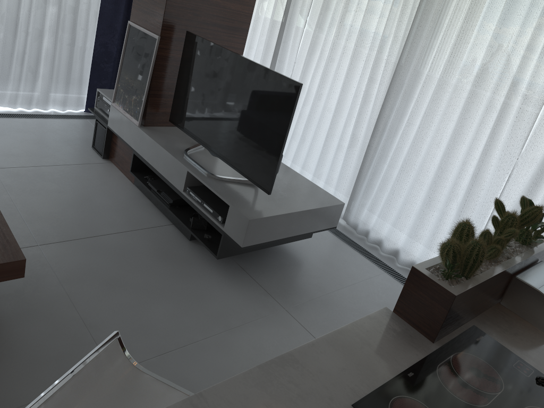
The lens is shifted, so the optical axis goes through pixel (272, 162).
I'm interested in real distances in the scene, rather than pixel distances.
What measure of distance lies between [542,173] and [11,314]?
10.1 feet

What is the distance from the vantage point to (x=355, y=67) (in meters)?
3.98

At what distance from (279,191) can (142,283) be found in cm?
105

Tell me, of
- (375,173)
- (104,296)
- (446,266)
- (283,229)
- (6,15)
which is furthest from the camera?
(6,15)

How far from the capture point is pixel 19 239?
9.10 ft

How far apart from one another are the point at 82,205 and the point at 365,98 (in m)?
2.34

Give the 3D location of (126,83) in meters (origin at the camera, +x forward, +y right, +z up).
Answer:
(3.75, -1.16, 0.63)

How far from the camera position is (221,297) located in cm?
277

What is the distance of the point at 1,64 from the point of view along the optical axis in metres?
4.35

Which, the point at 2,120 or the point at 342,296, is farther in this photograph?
the point at 2,120

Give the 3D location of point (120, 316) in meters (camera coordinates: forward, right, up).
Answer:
(2.41, -0.78, -0.79)

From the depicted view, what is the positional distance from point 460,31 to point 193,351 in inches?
105

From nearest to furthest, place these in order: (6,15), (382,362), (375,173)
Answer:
(382,362) → (375,173) → (6,15)

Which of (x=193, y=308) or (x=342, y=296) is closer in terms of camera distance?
(x=193, y=308)

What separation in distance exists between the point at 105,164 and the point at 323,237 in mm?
1937

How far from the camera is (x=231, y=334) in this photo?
250 cm

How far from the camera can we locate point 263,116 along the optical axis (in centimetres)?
284

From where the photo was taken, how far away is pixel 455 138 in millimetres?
3309

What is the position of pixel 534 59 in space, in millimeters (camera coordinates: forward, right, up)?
(2974, 1665, 649)

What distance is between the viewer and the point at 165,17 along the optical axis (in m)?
3.36

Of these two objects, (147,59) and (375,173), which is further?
(375,173)

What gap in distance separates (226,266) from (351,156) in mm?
1571

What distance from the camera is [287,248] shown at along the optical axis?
350 cm
